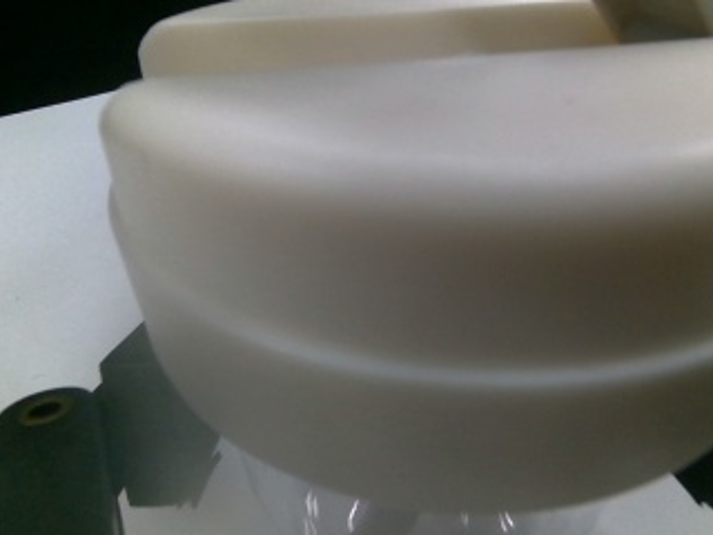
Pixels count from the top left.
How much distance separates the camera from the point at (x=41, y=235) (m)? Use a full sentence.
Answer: The point at (x=41, y=235) sits 0.235m from the camera.
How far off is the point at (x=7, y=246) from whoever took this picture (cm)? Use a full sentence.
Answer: The range from the camera to the point at (x=7, y=246) is 22.9cm.
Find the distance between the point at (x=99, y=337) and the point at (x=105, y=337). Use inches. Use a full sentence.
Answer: Going straight from the point at (x=99, y=337) to the point at (x=105, y=337) covers 0.1in.
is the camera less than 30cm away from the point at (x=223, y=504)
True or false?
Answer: true
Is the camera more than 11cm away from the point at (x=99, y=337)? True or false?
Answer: true
